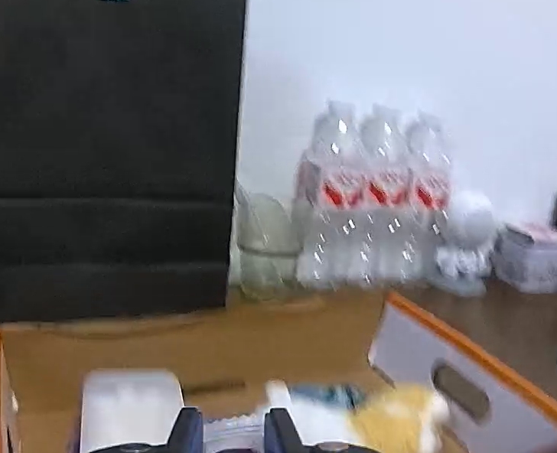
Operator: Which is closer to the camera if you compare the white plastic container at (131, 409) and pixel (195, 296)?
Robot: The white plastic container at (131, 409)
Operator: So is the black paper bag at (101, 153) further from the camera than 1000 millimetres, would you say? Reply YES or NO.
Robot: NO
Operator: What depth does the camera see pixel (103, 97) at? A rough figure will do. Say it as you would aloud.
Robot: Four hundred eighty-seven millimetres
